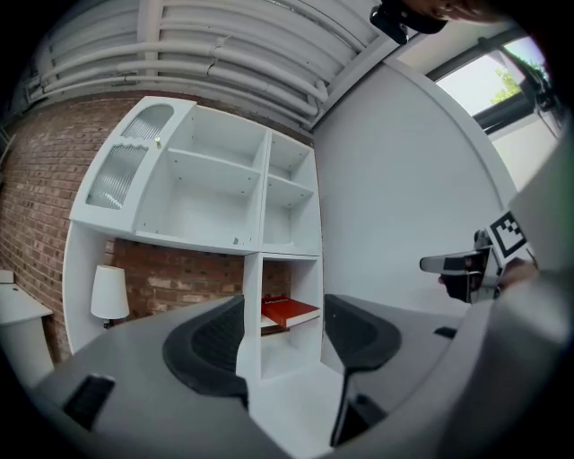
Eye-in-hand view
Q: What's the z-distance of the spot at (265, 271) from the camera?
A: approximately 77.0 centimetres
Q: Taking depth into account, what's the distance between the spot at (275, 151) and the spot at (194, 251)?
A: approximately 73.5 centimetres
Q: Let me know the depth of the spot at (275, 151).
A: approximately 77.5 centimetres
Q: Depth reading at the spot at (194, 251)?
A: approximately 60.4 centimetres
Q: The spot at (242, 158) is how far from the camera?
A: approximately 78.3 centimetres
